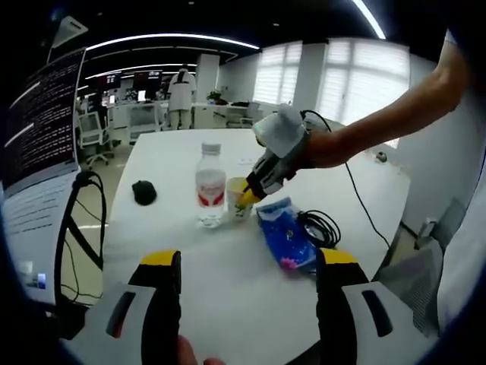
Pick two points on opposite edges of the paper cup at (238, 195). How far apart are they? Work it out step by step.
Real span ≈ 9.6 cm
Edges: (237, 177), (241, 220)
Apparent span = √((241 - 237)² + (220 - 177)²) = 43 px
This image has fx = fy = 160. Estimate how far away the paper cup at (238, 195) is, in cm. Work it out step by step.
Distance from the camera = focal length × real span / apparent span = 160 × 9.6 / 43 = 35.7 cm
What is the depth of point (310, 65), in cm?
264.0
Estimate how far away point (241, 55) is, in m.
4.777
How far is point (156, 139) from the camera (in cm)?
79.0
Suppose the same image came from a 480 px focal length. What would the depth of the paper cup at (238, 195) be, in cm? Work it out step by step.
Distance from the camera = focal length × real span / apparent span = 480 × 9.6 / 43 = 107.2 cm
